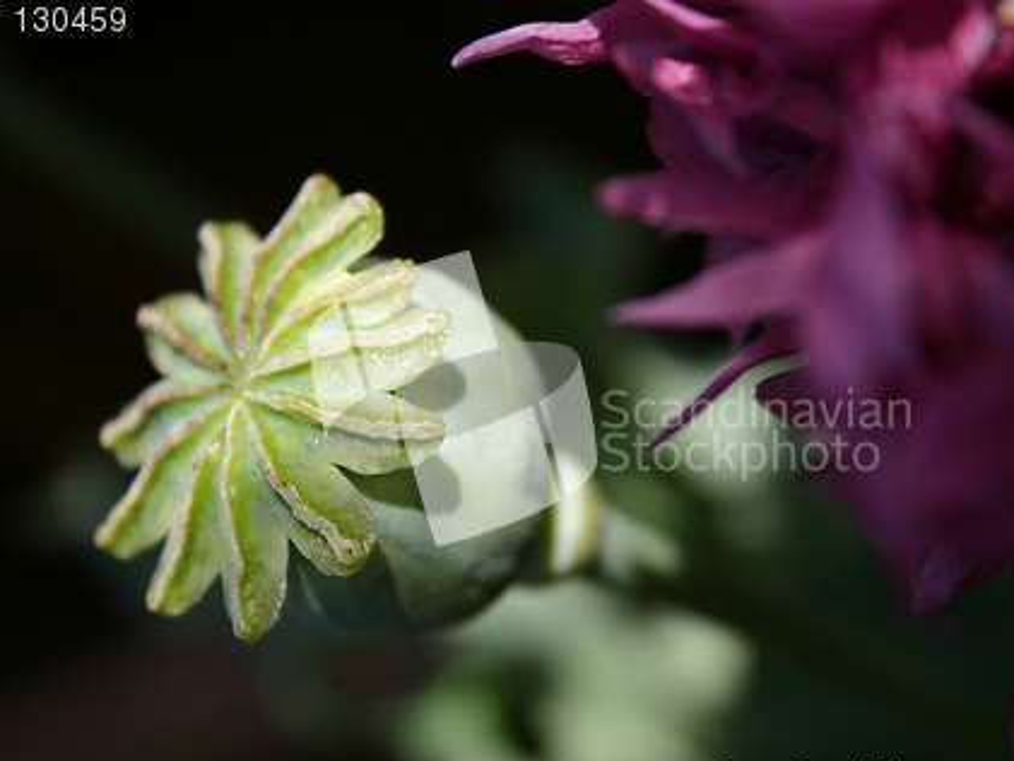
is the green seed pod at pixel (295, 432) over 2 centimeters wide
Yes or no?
Yes.
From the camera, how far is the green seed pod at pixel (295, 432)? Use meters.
0.186
